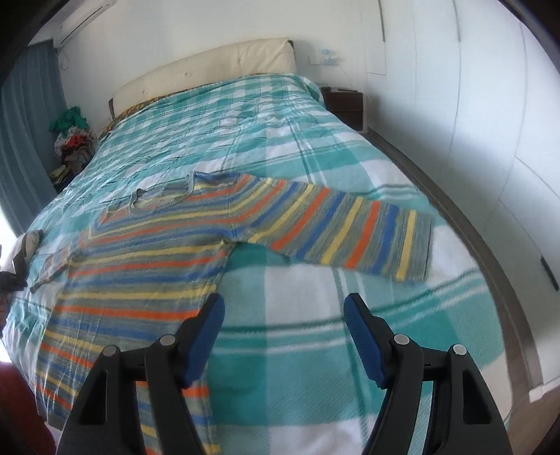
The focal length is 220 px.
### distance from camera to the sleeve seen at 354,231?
about 25.2 centimetres

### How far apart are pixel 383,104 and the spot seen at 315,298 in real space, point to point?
about 176.0 centimetres

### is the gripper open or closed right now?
it's open, with a wide gap between the two black fingers.

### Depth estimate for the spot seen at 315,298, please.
about 20.6 centimetres

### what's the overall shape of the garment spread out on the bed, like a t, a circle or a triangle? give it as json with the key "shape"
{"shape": "t"}

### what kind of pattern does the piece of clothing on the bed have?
it has stripes in orange-brown and grey-blue tones.

